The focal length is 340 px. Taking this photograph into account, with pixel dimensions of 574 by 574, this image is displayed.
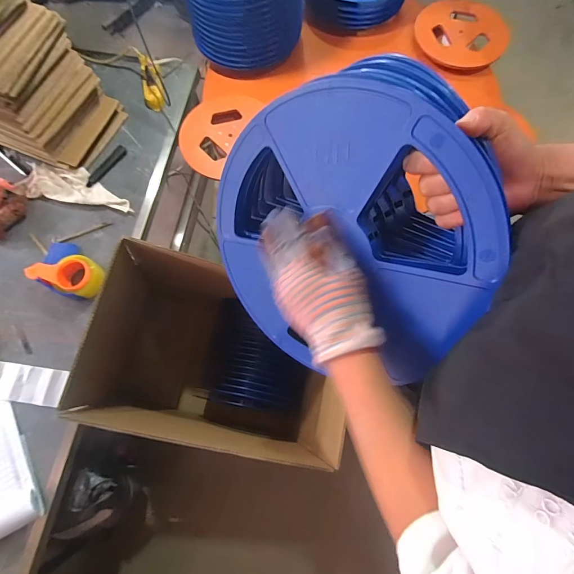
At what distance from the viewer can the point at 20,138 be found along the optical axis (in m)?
0.867

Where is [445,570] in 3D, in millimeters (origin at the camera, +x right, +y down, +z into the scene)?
(115, 205, 243)

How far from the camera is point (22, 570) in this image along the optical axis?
2.257 feet

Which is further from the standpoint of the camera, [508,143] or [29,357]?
[29,357]

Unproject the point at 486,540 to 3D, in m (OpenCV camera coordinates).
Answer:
(0.110, 0.140, 0.186)

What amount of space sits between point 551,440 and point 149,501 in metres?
1.179

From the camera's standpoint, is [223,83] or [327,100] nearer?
[327,100]

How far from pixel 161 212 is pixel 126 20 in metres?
1.022

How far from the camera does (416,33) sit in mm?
1003

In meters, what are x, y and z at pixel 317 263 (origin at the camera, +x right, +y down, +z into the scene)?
(0.029, -0.023, 0.326)

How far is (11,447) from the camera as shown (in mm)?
764

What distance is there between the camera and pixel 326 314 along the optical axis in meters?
0.324

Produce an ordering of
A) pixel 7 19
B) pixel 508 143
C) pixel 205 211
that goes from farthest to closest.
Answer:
pixel 205 211, pixel 7 19, pixel 508 143

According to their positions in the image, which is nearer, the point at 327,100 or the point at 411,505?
the point at 411,505

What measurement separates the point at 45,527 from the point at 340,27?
4.886ft

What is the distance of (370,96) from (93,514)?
108.2cm

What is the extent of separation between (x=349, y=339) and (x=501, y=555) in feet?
0.573

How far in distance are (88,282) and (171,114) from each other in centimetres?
56.0

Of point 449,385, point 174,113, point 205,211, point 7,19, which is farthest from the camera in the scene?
point 205,211

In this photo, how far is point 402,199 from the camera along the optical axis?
1.280 ft

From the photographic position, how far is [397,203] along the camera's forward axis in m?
0.391

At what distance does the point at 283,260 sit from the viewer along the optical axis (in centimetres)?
35.8

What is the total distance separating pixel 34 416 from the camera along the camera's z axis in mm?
803
